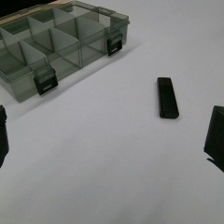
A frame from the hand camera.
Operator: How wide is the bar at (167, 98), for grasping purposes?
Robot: 17mm
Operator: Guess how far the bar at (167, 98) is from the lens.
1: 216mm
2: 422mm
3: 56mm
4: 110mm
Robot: 1
